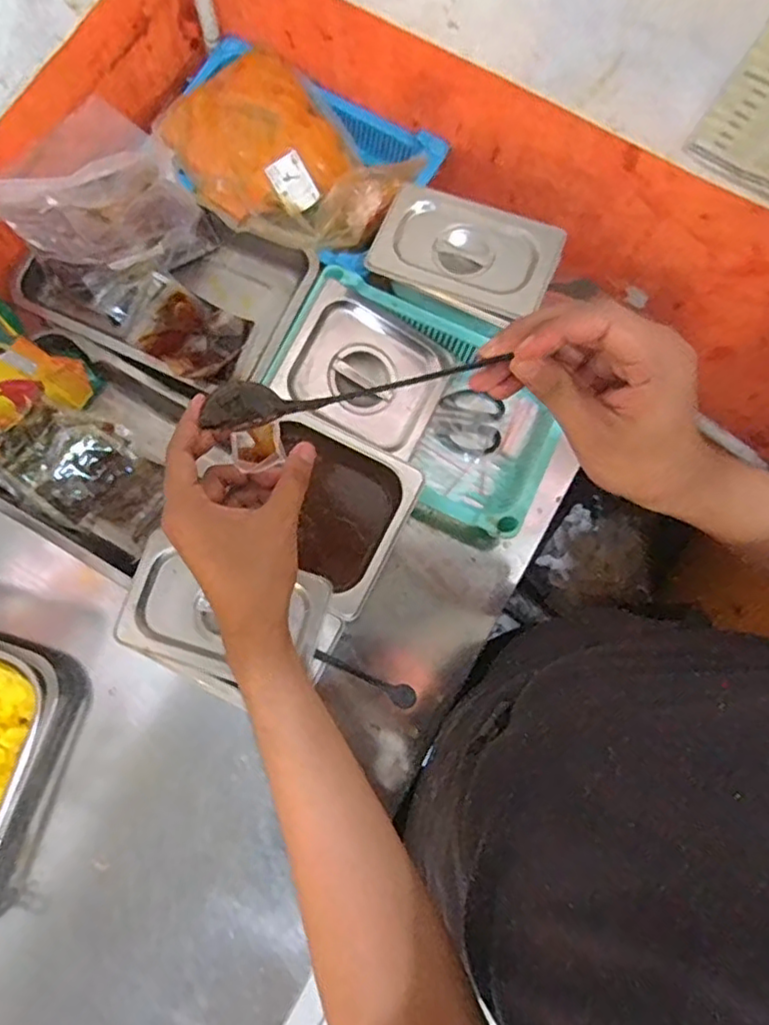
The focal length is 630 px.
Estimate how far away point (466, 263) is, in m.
0.64
